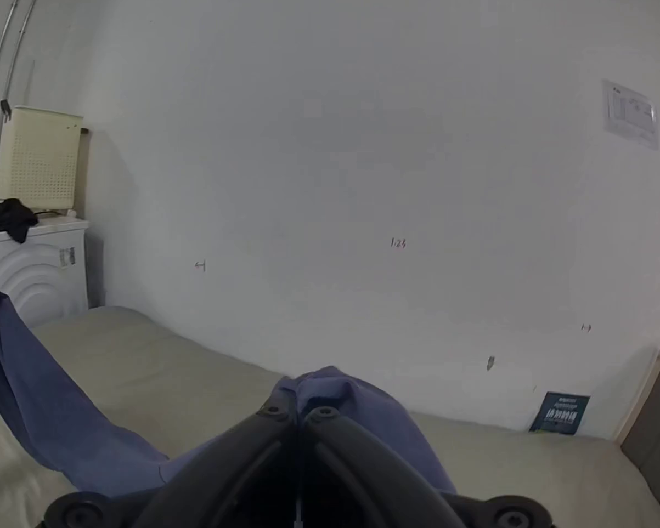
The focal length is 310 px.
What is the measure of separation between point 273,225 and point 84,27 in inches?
70.88

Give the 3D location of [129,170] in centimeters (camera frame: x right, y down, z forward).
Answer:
(-82.9, -38.9, 107.8)

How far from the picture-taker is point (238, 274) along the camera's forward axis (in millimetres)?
986

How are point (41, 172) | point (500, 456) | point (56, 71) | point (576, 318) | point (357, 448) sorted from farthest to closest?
1. point (56, 71)
2. point (41, 172)
3. point (576, 318)
4. point (500, 456)
5. point (357, 448)

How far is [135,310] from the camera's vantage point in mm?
1174

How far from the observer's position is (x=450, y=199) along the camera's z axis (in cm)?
77.2

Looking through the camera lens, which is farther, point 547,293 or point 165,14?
point 165,14

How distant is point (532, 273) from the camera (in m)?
0.735

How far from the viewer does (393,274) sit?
33.27 inches

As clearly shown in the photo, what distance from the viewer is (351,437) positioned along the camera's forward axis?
0.251 feet

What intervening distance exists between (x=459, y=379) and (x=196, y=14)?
1590 millimetres

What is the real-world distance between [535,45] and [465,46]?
8.64 inches

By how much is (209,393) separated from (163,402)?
0.130 metres

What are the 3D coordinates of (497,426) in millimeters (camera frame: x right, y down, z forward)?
(520, 494, 791)

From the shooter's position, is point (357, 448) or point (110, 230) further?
point (110, 230)

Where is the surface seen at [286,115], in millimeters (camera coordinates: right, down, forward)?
(-126, -444, 859)

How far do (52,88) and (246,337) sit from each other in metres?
1.985

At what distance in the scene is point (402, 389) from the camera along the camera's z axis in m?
0.884

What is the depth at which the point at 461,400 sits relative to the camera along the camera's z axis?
2.744 feet

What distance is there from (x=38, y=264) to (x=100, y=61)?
3.494 ft

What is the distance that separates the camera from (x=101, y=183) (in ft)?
3.740

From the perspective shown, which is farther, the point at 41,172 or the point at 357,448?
the point at 41,172

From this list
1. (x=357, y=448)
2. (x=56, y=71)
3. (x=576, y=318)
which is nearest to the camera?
(x=357, y=448)
